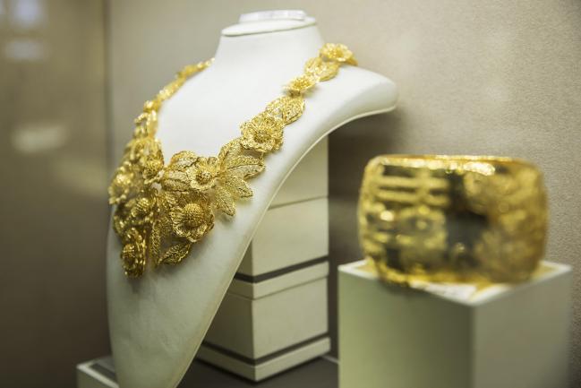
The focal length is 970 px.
Judging from the image, the gold bangle is about 78 millimetres long.
In reality, the white pedestal block @ (270, 323) is 82 millimetres wide.
The photo places the white display stand @ (278, 284) at a depth of 557 millimetres.
Comparing how far the gold bangle and the gold necklace are from the camera, the nearer is the gold bangle.
From the white pedestal block @ (270, 323) to the white display stand @ (278, 284) it is 23 millimetres.
